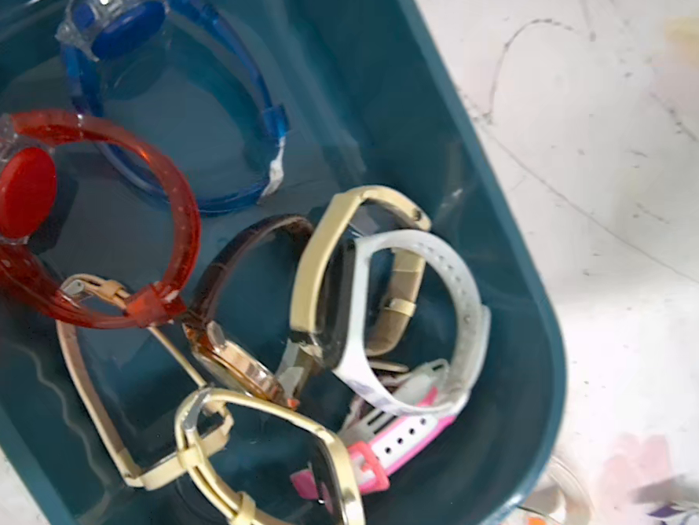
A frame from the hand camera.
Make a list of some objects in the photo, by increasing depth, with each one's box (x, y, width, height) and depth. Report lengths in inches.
- white watch: [332, 229, 159, 188], 7.0 in
- brown watch: [181, 214, 139, 195], 7.1 in
- beige watch: [56, 275, 177, 215], 7.4 in
- pink watch: [291, 359, 165, 142], 7.7 in
- beige watch: [290, 185, 140, 181], 8.5 in

